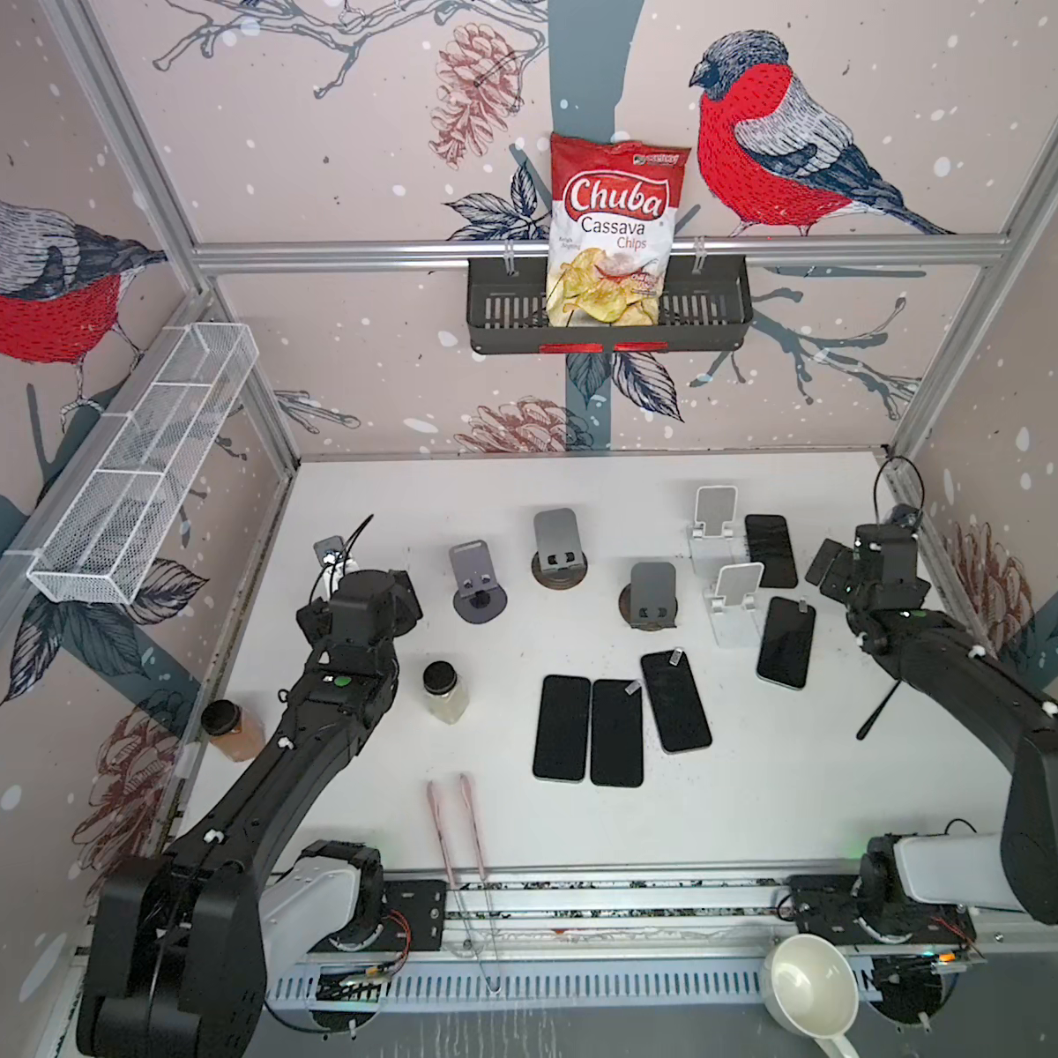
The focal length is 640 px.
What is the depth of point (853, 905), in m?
0.74
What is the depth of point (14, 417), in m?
0.69
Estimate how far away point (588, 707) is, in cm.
90.4
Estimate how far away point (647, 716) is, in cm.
89.9
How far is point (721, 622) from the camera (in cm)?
98.7
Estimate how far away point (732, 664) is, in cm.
95.1
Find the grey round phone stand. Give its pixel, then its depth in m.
(481, 598), 1.020 m
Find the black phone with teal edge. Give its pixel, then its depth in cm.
(784, 658), 111.8 cm
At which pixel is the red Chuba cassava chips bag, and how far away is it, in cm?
(607, 263), 87.4 cm
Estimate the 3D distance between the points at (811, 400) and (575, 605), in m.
0.60
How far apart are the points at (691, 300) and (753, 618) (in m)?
0.50
